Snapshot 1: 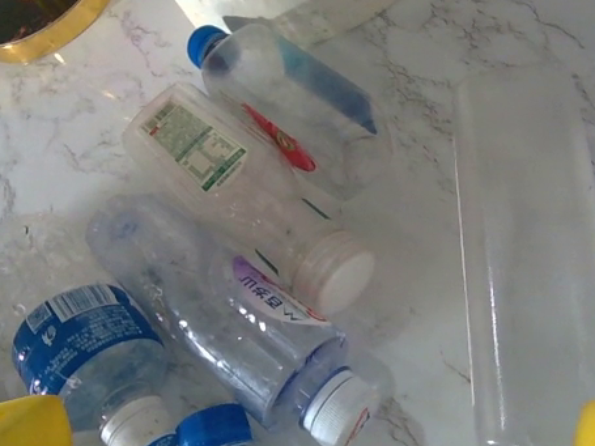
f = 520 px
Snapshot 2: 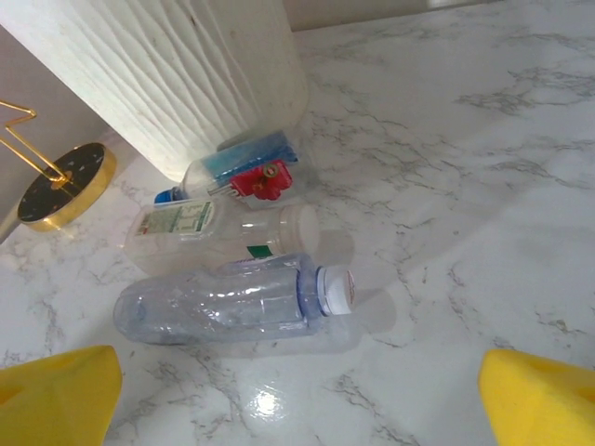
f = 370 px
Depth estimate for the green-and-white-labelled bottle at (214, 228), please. 0.282 meters
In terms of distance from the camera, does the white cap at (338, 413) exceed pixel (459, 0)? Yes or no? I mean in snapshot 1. no
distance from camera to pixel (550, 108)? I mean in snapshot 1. 0.284 meters
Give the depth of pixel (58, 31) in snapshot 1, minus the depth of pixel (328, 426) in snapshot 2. 0.238 meters
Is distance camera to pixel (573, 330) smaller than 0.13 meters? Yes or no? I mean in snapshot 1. no
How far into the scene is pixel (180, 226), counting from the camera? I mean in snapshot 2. 0.292 meters
